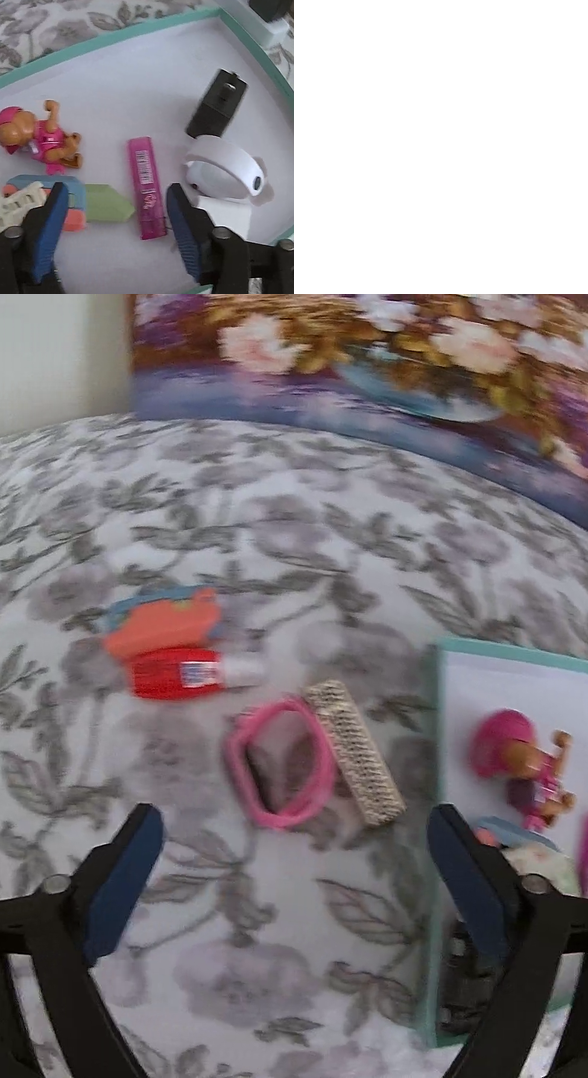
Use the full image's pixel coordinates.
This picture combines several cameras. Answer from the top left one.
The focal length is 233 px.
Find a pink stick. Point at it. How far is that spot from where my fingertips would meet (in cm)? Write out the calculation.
Where the fingertips would meet: pixel (116, 190), depth ≈ 12.9 cm
Pink stick: pixel (147, 185), depth ≈ 16.9 cm
Ahead = object depth - fingertip depth = 16.9 - 12.9 = 4.0 cm
Right of the fingertips ≈ 2.3 cm
Down from the fingertips ≈ 0.8 cm
Total distance = √(ahead² + right² + down²) = √(4.0² + 2.3² + 0.8²) = 4.7 cm
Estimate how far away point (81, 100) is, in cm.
22.0
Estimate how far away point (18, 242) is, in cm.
7.0
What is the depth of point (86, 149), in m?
0.20
